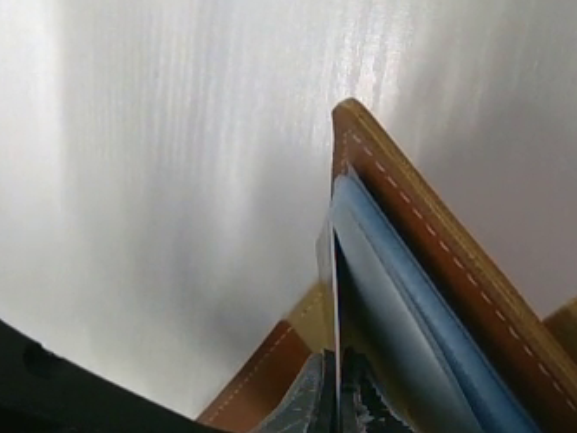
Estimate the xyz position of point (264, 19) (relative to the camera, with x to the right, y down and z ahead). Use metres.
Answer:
(-0.006, -0.048, 0.174)

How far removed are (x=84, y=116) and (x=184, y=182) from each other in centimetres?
4.7

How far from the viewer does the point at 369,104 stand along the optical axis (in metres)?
0.158

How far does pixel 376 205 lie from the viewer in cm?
14.0

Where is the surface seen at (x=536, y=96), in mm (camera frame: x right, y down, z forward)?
(50, -24, 134)

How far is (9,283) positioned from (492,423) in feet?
0.693

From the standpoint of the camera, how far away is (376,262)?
13.2cm

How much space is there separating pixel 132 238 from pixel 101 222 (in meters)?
0.015

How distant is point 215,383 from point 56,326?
0.079 meters

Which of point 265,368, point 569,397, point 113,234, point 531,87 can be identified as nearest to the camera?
point 569,397

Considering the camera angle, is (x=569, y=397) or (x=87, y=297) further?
(x=87, y=297)

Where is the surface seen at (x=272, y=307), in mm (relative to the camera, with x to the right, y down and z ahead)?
(-4, 25, 185)

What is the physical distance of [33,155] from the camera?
24.4 cm

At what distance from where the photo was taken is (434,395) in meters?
0.122

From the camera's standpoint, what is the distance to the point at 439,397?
120 mm

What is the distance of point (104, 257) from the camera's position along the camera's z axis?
228 millimetres

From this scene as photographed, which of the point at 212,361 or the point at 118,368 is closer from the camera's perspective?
the point at 212,361

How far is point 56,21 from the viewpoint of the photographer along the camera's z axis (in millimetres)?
225

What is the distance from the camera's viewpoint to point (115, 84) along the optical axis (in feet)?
0.696

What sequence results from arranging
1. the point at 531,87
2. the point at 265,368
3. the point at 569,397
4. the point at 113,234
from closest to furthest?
the point at 569,397 → the point at 531,87 → the point at 265,368 → the point at 113,234

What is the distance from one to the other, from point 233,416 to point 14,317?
4.53 inches

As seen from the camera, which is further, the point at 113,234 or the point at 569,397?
the point at 113,234

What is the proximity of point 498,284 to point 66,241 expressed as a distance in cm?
16.6
